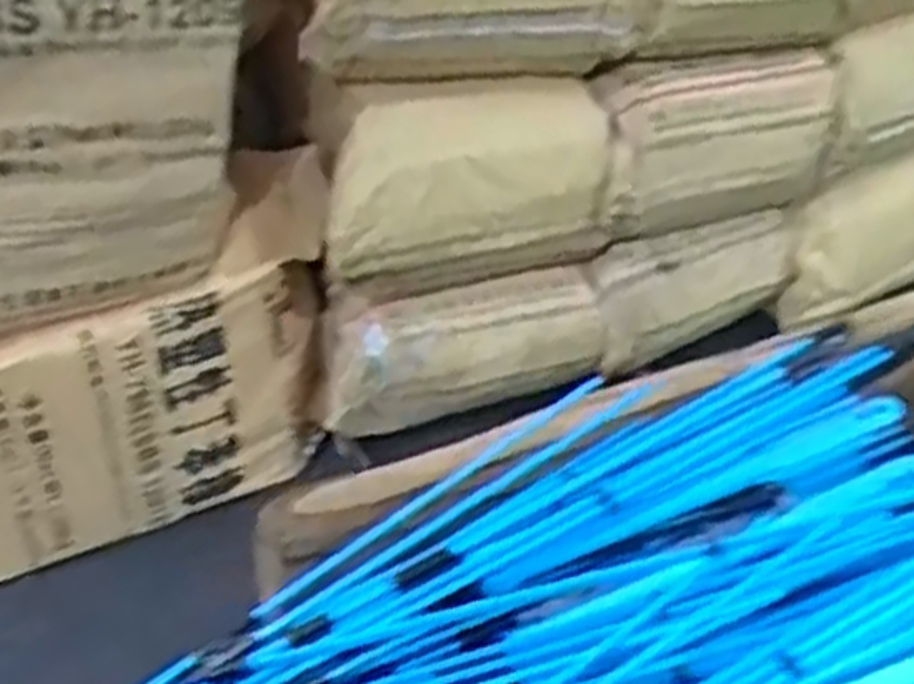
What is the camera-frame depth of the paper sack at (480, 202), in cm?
147.0
